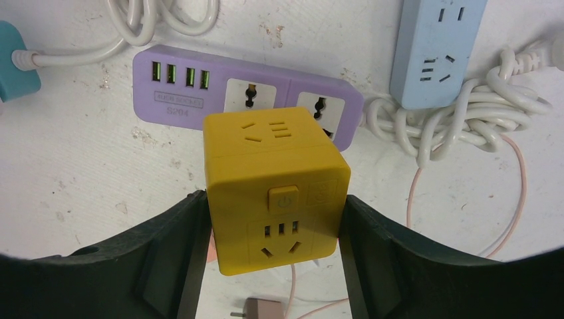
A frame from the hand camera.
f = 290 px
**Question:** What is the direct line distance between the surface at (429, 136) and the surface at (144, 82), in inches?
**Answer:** 8 in

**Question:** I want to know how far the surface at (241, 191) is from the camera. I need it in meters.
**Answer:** 0.11 m

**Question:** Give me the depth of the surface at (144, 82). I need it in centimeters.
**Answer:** 19 cm

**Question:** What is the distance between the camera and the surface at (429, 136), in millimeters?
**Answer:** 214 mm

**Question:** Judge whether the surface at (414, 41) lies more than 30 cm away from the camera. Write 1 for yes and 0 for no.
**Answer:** 0

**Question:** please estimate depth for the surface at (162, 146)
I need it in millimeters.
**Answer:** 245 mm

